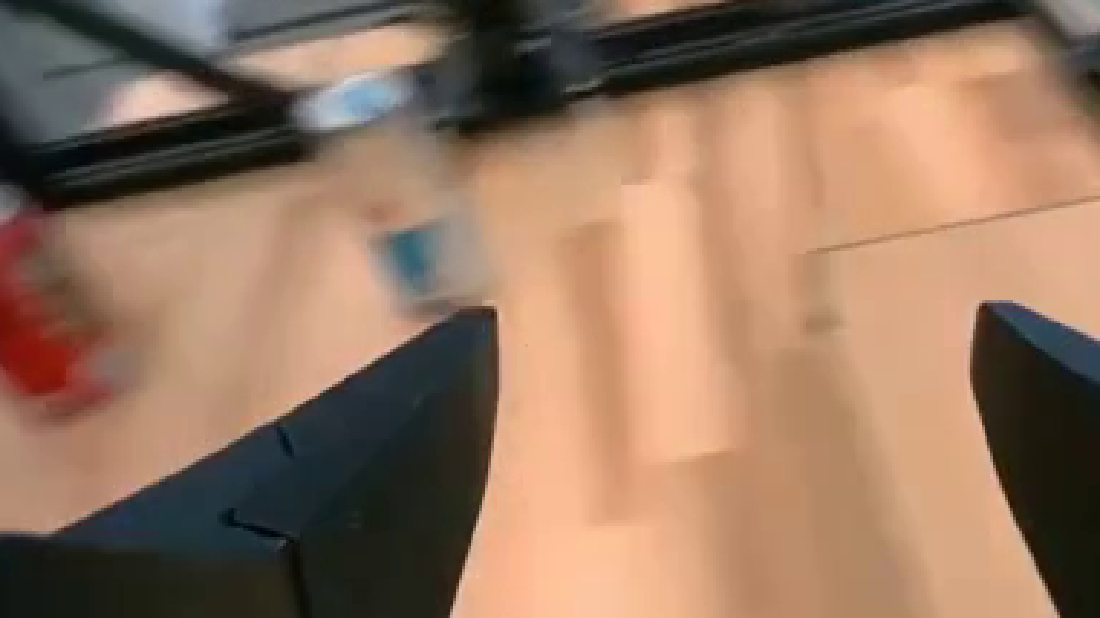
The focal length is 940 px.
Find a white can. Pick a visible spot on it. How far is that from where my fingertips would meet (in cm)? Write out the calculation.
Where the fingertips would meet: at (749, 337), depth ~ 10.9 cm
White can: at (382, 145), depth ~ 45.6 cm
Forward = object depth - fingertip depth = 45.6 - 10.9 = 34.7 cm
Right of the fingertips ~ -14.5 cm
Down from the fingertips ~ -3.4 cm
Straight-line distance = sqrt(forward**2 + right**2 + down**2) = sqrt(34.7**2 + (-14.5)**2 + (-3.4)**2) = 37.8 cm
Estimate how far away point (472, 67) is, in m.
0.657
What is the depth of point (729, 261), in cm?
52.1
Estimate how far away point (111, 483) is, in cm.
47.2
